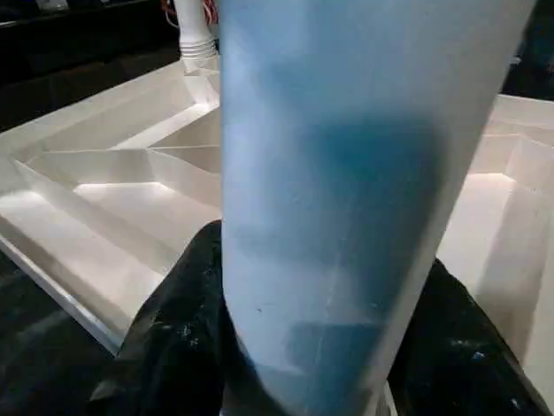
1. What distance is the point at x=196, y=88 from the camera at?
442 millimeters.
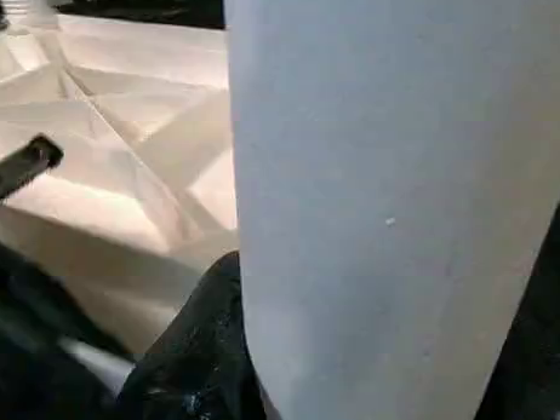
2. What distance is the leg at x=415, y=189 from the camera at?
46 millimeters.
